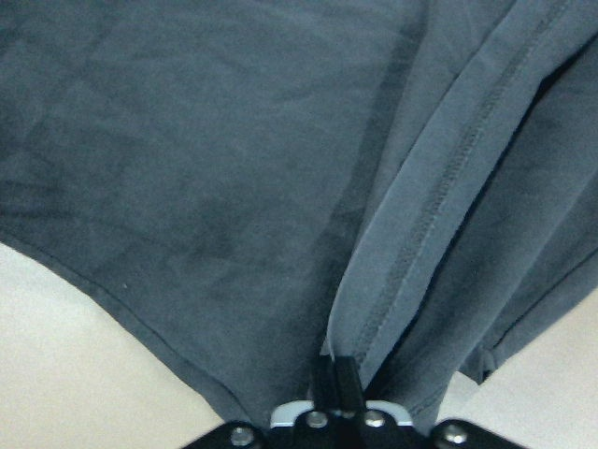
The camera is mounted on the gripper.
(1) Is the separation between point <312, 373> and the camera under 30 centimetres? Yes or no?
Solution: Yes.
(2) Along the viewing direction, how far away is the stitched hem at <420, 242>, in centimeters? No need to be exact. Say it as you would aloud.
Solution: Fifteen centimetres.
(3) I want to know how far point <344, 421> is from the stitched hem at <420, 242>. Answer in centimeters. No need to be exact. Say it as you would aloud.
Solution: Seven centimetres.
